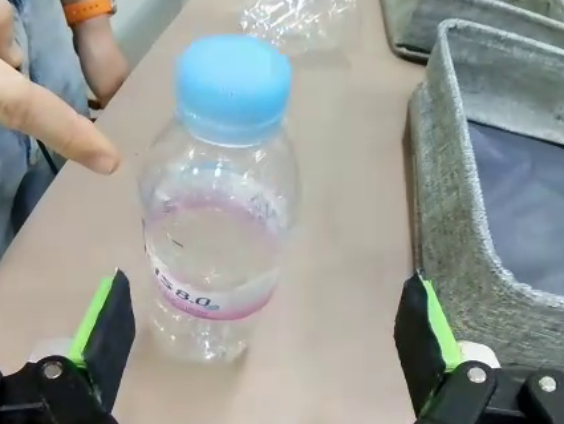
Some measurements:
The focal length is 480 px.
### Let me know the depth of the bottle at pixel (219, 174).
136 millimeters

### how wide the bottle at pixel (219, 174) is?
51 millimeters

